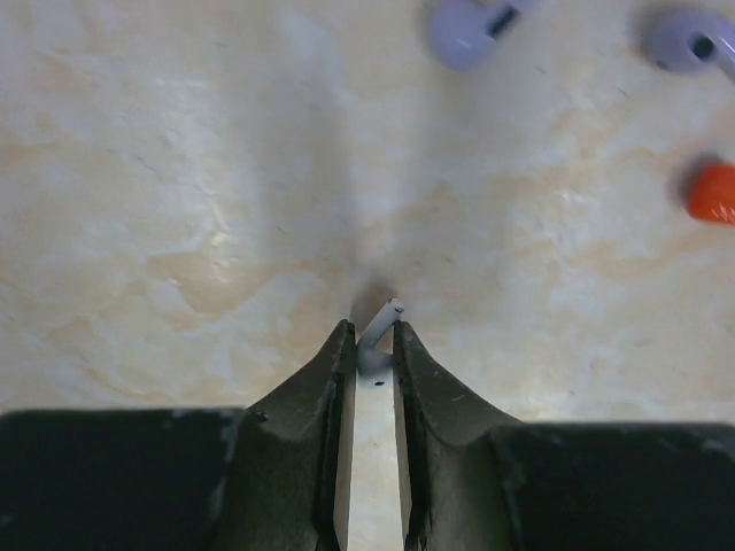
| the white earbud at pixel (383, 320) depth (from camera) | 5.8 in |
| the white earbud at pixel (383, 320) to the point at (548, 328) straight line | 2.2 in |
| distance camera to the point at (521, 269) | 5.6 in |
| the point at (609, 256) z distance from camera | 5.5 in |
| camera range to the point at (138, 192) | 5.3 in |
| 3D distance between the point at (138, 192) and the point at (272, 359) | 2.8 in |
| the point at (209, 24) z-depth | 4.5 in |
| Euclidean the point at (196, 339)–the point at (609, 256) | 5.6 in |
